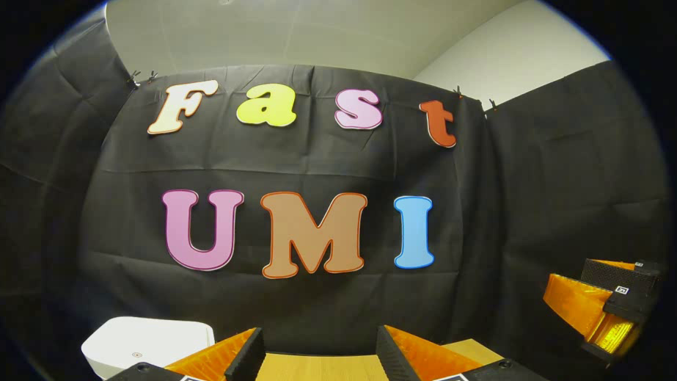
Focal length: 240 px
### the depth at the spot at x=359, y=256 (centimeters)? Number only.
71.0

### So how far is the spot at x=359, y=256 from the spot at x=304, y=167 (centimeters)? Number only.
37.4

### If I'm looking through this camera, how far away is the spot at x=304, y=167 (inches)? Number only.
29.9

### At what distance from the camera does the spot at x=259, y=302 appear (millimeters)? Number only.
622

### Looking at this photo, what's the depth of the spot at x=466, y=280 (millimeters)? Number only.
677

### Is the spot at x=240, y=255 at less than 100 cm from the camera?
Yes.

